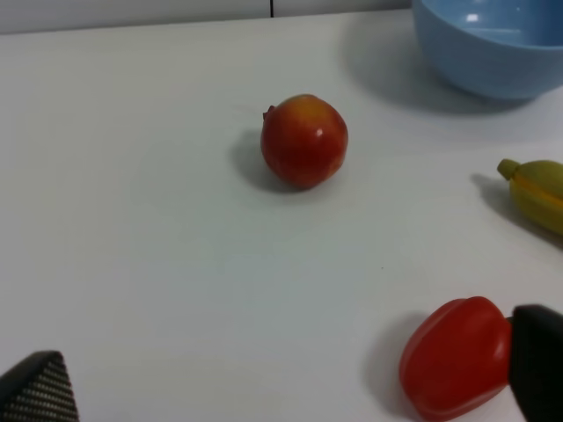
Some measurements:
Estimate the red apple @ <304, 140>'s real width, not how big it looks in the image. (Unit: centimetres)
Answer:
7.3 cm
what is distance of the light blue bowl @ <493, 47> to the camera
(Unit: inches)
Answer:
17.1 in
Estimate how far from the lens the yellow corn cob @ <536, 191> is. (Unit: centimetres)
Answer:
41.4 cm
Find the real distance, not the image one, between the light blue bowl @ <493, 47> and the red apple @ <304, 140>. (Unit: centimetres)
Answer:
17.0 cm
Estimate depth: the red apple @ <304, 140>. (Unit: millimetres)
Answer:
424 mm
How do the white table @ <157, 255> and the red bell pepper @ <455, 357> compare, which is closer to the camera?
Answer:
the red bell pepper
